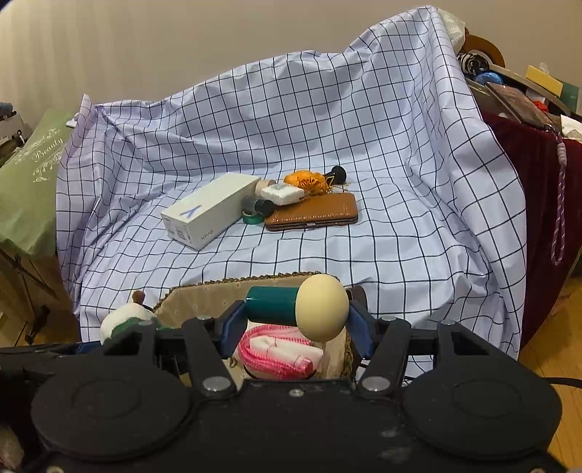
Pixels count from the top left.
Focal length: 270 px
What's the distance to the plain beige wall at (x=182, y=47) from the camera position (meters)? approx. 0.522 meters
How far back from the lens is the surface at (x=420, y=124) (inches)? approx. 19.3 inches
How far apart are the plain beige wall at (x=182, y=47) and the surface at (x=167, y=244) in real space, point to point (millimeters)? approx. 507 millimeters
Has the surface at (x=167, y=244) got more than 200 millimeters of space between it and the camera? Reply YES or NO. YES
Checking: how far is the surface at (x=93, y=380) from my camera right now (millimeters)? approx. 46 millimeters
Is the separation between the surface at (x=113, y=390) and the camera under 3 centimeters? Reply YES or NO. NO
